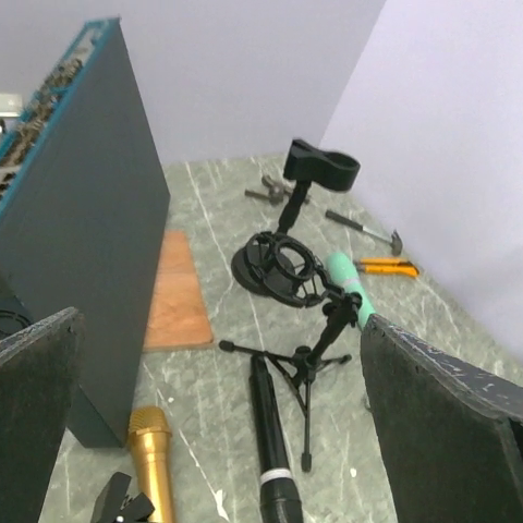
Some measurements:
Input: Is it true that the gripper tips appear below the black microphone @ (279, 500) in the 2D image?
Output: No.
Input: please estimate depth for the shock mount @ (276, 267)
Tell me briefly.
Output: Roughly 0.496 meters.
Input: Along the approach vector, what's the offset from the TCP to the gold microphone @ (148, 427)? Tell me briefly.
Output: About 0.099 meters, forward only.
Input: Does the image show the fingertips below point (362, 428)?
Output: No.
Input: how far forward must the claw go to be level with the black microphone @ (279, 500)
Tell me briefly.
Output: Estimated 0.038 meters.
